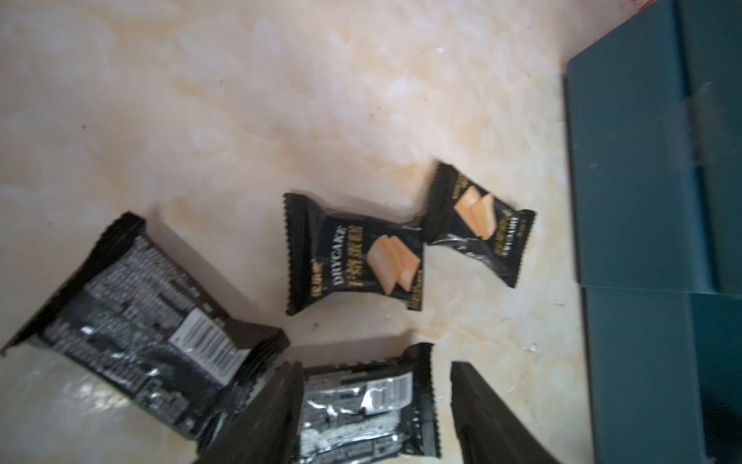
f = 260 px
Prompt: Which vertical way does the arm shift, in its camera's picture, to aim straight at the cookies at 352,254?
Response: Up.

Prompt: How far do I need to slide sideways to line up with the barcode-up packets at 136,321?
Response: Left: 8.6 centimeters.

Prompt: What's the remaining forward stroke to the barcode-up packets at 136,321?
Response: ~0.8 centimeters.

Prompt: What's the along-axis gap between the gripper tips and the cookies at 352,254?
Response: ~4.9 centimeters.

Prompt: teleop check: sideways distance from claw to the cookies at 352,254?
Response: Left: 1.1 centimeters.

